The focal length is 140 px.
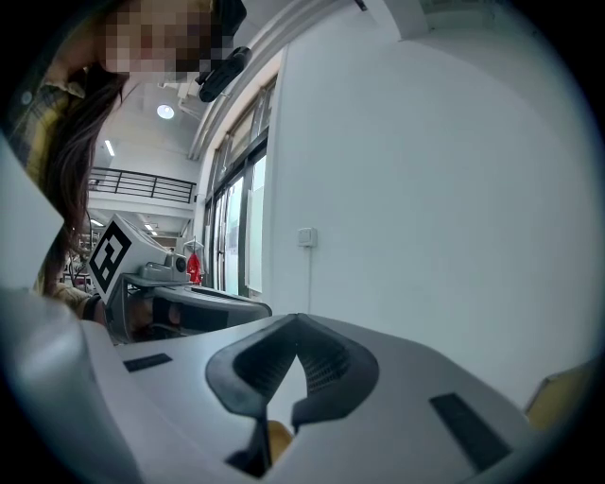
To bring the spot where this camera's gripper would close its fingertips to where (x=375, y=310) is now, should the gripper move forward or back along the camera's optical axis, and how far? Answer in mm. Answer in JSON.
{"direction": "forward", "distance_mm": 341}

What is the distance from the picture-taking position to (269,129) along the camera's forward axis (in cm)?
102.3

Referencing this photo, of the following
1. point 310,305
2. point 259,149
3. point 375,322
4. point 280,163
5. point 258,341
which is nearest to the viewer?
point 258,341

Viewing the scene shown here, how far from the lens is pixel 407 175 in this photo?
40.4 centimetres

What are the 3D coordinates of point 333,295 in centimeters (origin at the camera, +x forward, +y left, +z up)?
(57.6, -14.0, -22.3)

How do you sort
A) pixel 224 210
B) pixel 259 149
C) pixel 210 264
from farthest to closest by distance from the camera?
pixel 210 264, pixel 224 210, pixel 259 149

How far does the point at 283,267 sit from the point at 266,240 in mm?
219

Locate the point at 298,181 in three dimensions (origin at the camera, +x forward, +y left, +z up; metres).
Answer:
(0.770, 0.011, 0.350)

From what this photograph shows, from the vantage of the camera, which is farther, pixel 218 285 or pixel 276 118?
pixel 218 285

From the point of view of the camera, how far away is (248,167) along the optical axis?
1.818 metres

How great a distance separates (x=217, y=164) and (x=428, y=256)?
14.801ft

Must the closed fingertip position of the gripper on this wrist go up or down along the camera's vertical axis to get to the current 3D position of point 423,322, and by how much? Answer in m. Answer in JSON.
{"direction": "down", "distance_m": 0.201}

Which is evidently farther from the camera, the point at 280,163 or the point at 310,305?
the point at 280,163

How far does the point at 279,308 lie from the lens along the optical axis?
2.622ft

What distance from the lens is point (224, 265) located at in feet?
7.617

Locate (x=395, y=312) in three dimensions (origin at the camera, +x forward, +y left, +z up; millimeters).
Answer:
(400, -320, -234)

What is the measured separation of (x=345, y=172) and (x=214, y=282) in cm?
318.6

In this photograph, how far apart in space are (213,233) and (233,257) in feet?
4.480

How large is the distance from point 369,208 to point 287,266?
19.64 inches

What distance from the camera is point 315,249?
26.11 inches

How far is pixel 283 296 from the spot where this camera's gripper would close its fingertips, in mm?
729

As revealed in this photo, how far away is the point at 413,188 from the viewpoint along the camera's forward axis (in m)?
0.393

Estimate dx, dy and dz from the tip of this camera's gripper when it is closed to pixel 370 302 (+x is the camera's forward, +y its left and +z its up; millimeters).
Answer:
(360, -260, -165)

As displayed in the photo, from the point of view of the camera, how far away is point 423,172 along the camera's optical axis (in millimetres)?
366

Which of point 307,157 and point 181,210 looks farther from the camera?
point 181,210

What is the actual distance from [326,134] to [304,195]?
0.358 metres

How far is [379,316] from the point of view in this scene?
17.12 inches
